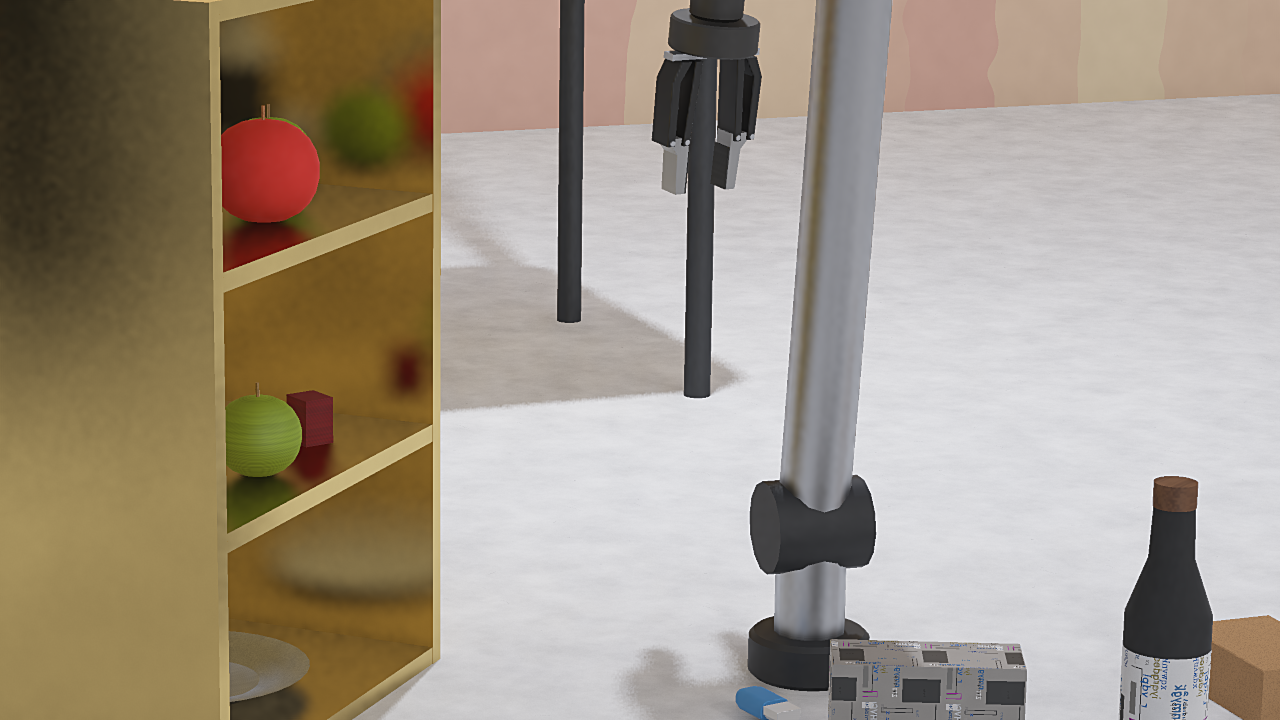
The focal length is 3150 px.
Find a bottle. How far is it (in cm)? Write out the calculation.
Pixel: (1168, 617)
Edge pixels: (1130, 596), (1208, 601)
Apparent size = sqrt((1208 - 1130)**2 + (601 - 596)**2) = 78 px
Real size ~ 5.3 cm
Distance from the camera = focal length * real size / apparent size = 3150 * 5.3 / 78 = 214.0 cm
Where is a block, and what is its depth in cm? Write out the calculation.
Pixel: (313, 416)
Edge pixels: (308, 391), (316, 444)
Apparent size = sqrt((316 - 308)**2 + (444 - 391)**2) = 54 px
Real size ~ 3.9 cm
Distance from the camera = focal length * real size / apparent size = 3150 * 3.9 / 54 = 227.5 cm
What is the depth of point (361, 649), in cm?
243.7
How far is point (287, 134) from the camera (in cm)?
221.4
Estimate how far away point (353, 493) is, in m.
2.442
